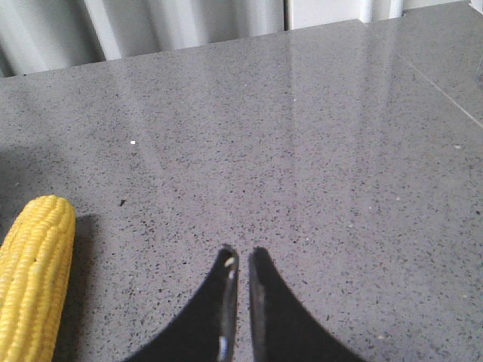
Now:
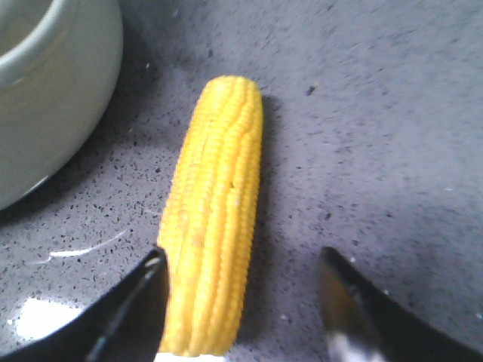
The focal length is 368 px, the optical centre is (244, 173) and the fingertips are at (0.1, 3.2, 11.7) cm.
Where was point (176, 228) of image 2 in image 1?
out of view
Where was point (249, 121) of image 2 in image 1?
[56, 219]
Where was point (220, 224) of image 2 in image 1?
[21, 287]
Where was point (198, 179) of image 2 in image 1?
[4, 261]
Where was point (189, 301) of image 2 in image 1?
out of view
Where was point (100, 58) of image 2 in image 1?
out of view
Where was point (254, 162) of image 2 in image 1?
[61, 246]
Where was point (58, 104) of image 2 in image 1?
out of view
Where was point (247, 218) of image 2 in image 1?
[50, 282]
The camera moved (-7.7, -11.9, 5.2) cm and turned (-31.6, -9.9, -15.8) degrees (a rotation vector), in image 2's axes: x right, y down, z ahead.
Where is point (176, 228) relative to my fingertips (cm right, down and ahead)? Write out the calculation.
In image 1: out of view, so can't triangulate
Depth ≈ 18.3 cm
Right of the camera = (x - centre x) × depth / focal length = (176 - 244) × 18.3 / 368 = -3.4 cm
Down from the camera = (y - centre y) × depth / focal length = (228 - 173) × 18.3 / 368 = 2.7 cm
From the fingertips = (right, down, depth) - fingertips = (-3.4, 2.7, 18.3) - (0.1, 3.2, 11.7) = (-3.5, -0.5, 6.6) cm
Between the fingers? no
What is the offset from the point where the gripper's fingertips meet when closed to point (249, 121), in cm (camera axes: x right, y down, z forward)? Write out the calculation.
In image 1: (56, 219)
Lens distortion: small
Corrected for the turn = (56, 219) rotated by (31.6, 9.9, 15.8) degrees = (137, -38)
Shift in y = -38 - 121 = -159 px
Pixels from centre = -38 - 173 = -211 px
Depth = (focal length × move down - pixels from centre × move ahead) / shift = (368 × (-11.9) - (-211) × 5.2) / (-159) = (-4379.2 - (-1097.2)) / (-159) = -3282 / (-159) = 20.6 cm
Right of the camera = (x - centre x) × depth / focal length = (249 - 244) × 20.6 / 368 = 0.3 cm
Down from the camera = (y - centre y) × depth / focal length = (121 - 173) × 20.6 / 368 = -2.9 cm
From the fingertips = (right, down, depth) - fingertips = (0.3, -2.9, 20.6) - (0.1, 3.2, 11.7) = (0.2, -6.1, 8.9) cm
Between the fingers? no
